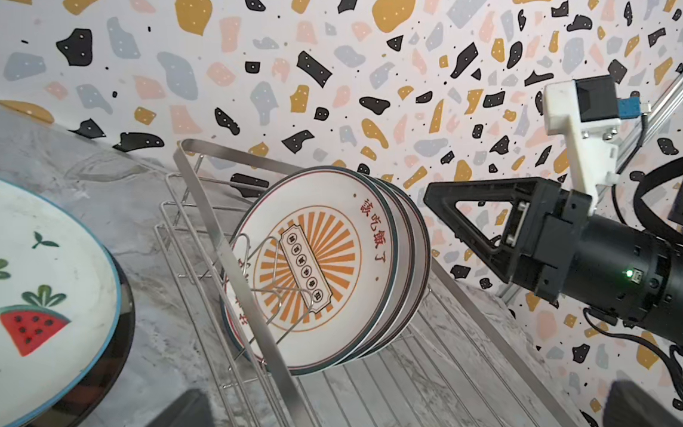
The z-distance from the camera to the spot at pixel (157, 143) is 57.4 centimetres.
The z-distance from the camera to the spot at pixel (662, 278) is 21.7 centimetres.
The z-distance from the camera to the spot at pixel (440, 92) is 63.2 centimetres.
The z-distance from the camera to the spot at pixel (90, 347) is 29.2 centimetres.
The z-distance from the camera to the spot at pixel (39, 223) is 34.9 centimetres.
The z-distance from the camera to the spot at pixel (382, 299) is 33.4 centimetres.
